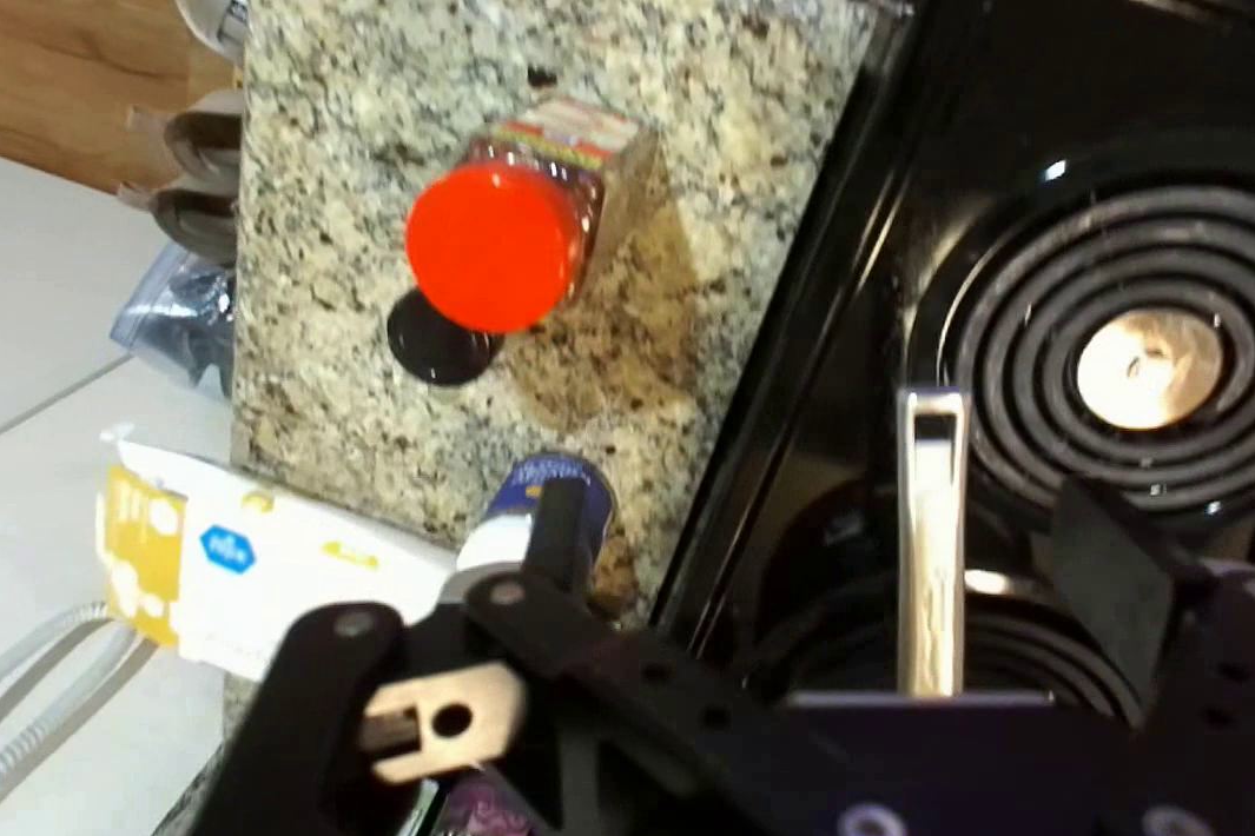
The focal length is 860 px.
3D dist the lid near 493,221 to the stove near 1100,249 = 23.2 cm
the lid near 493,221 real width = 5.7 cm
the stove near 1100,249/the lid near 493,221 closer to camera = the lid
